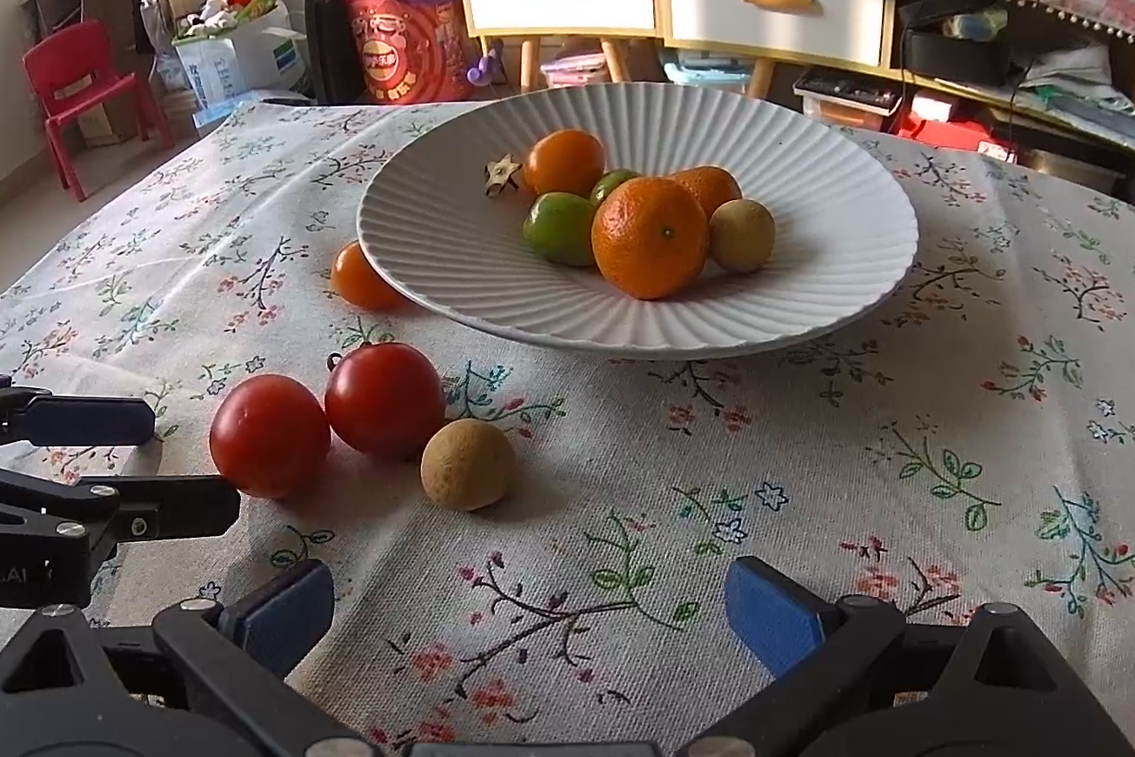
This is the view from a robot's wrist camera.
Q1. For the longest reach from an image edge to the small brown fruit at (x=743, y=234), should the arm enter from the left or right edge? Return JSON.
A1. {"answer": "left"}

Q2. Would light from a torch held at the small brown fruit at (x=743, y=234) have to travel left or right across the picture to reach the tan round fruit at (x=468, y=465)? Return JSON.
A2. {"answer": "left"}

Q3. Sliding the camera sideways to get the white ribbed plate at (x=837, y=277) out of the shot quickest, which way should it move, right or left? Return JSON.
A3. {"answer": "left"}

